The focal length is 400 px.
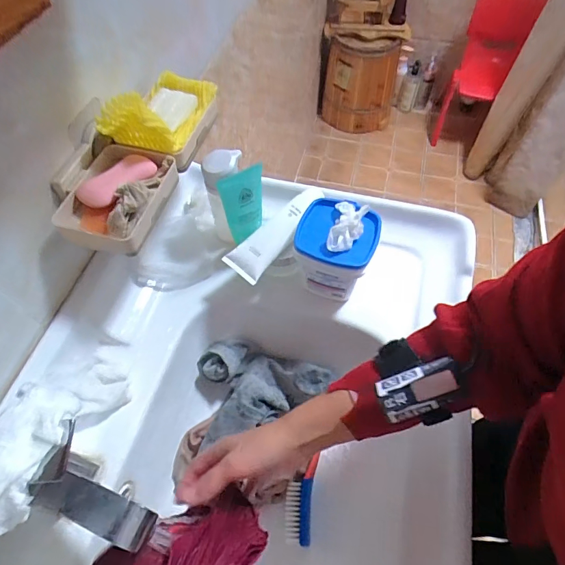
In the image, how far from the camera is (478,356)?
1.079 feet

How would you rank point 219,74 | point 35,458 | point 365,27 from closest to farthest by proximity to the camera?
1. point 35,458
2. point 219,74
3. point 365,27

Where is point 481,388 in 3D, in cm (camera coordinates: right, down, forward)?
(16.7, 8.9, 33.9)

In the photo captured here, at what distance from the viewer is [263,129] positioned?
101.3cm

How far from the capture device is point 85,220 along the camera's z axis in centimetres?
40.5

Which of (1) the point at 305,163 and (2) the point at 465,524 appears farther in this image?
(1) the point at 305,163

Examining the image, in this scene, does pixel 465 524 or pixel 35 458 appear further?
pixel 465 524

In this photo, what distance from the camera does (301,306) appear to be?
1.751ft

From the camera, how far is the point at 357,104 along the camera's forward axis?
1362mm

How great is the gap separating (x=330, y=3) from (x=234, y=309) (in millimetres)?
883

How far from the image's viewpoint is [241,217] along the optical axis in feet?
1.606

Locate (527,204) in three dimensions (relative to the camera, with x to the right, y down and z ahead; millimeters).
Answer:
(846, -270, 1391)

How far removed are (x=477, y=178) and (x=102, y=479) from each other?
1515mm

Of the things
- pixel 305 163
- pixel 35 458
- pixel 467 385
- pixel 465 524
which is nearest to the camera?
pixel 35 458

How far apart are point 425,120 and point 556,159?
0.448 meters

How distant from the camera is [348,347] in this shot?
54.0 cm

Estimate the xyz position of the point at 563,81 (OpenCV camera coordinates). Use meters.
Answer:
(0.802, -0.573, 1.151)

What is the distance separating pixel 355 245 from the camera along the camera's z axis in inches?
18.08

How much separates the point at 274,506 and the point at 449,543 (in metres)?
0.200

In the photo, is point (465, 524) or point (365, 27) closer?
point (465, 524)

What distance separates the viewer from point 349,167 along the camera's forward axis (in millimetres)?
1491

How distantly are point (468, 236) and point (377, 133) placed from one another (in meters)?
1.035

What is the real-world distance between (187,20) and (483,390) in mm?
581
